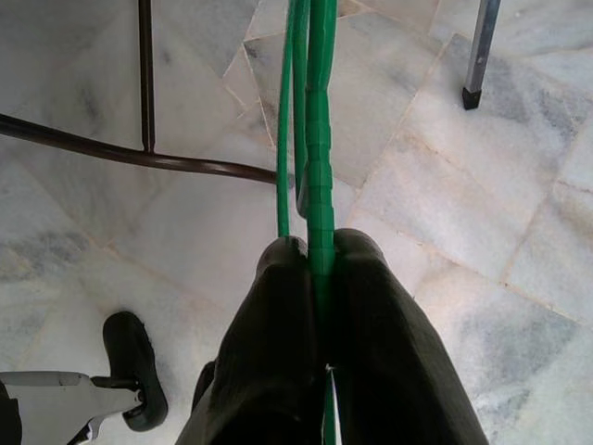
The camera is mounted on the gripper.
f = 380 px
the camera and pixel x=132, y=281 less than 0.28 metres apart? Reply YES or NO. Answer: NO
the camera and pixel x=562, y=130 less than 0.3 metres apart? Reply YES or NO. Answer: NO
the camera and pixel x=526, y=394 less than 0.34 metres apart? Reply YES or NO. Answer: NO
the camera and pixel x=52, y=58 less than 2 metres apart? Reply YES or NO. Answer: YES
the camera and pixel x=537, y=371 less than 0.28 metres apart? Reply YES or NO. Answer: NO
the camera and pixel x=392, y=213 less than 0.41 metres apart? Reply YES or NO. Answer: NO
